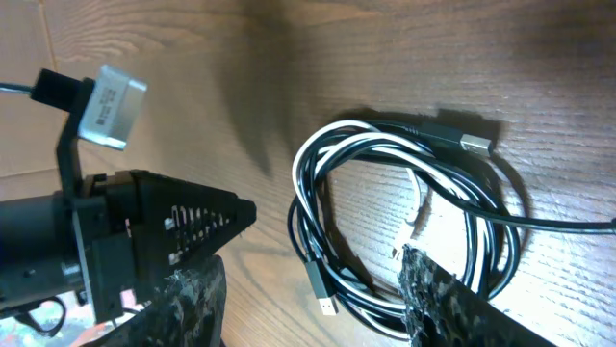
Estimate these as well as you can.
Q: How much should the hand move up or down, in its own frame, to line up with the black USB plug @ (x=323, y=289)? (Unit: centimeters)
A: You'd move 9.8 centimetres down.
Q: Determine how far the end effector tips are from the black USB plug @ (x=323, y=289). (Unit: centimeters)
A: 13.8 centimetres away.
